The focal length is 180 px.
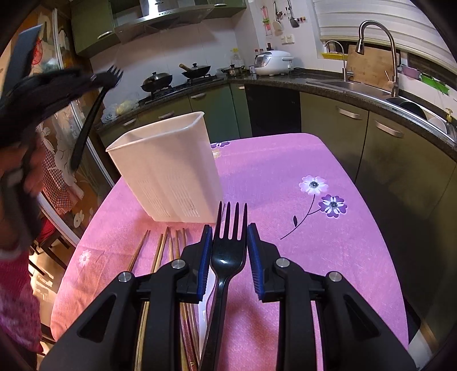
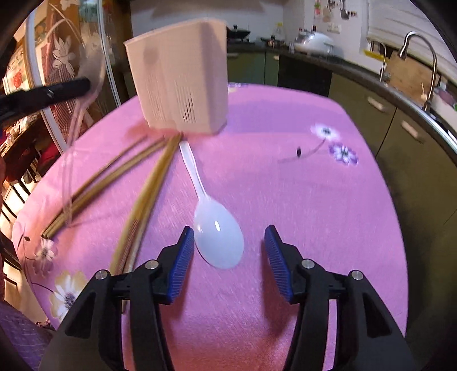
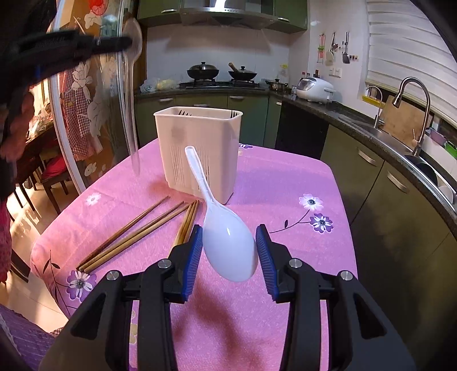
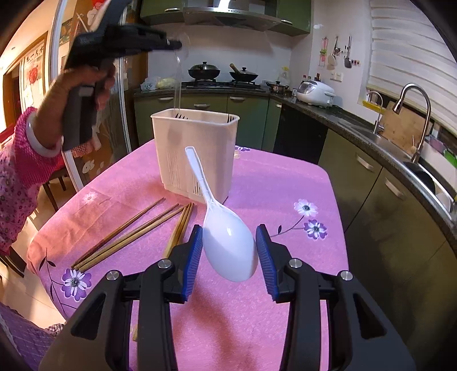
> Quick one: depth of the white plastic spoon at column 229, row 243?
about 11.7 cm
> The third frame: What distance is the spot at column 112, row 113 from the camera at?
about 100.0 cm
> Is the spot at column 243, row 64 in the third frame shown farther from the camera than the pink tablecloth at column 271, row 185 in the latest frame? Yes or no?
yes
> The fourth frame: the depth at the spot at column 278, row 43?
about 158.0 cm
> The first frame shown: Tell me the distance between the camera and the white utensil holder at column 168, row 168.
about 20.7 cm
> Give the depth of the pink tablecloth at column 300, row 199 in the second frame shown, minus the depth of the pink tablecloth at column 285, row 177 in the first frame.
-16.4 cm
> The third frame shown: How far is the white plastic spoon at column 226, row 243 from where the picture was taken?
about 11.6 cm
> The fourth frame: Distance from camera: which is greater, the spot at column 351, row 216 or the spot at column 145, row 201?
the spot at column 351, row 216
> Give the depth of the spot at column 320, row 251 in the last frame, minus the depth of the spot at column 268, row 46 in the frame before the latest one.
-135.4 cm
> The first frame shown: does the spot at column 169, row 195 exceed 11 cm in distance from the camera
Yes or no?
yes
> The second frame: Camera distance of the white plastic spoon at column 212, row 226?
about 14.3 cm
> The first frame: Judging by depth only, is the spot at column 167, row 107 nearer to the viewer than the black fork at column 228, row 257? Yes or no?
no
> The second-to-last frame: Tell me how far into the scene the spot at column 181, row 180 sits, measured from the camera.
about 32.7 cm
